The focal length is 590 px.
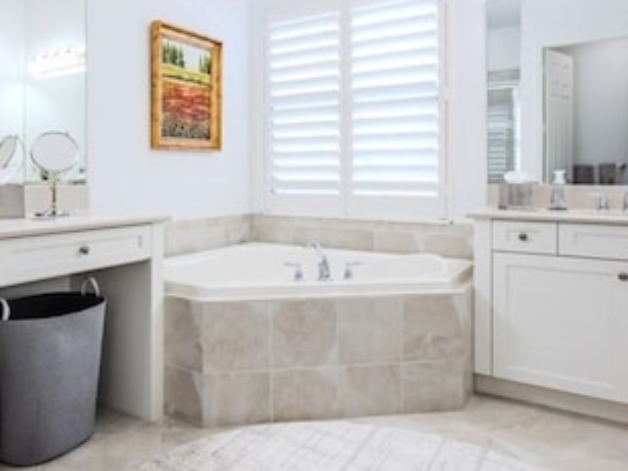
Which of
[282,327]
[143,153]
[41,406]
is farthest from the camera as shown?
[143,153]

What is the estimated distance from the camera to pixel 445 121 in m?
3.29

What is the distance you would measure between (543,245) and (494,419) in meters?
0.75

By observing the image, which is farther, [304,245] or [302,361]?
[304,245]

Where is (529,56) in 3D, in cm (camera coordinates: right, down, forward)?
(105, -92, 313)

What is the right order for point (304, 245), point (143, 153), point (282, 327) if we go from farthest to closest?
point (304, 245), point (143, 153), point (282, 327)

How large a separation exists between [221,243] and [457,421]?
1637mm

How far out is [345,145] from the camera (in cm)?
353

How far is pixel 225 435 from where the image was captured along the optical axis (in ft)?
7.58

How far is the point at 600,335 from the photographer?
8.72 feet

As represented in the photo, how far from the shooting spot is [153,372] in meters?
2.37

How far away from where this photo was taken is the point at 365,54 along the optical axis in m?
3.42

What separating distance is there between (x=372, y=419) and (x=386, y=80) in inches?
71.9

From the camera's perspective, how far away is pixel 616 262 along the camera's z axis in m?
2.59

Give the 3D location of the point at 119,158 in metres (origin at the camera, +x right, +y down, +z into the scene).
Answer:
(-0.97, -0.38, 2.76)

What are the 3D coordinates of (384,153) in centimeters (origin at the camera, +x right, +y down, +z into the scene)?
(38, -48, 344)

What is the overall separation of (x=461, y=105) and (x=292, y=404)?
71.1 inches

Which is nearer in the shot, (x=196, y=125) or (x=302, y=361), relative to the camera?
(x=302, y=361)

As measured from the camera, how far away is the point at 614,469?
7.55 ft

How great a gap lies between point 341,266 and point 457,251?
605 mm

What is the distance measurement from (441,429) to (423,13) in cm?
211

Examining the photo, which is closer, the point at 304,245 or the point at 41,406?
the point at 41,406

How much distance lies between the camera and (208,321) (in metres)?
2.37
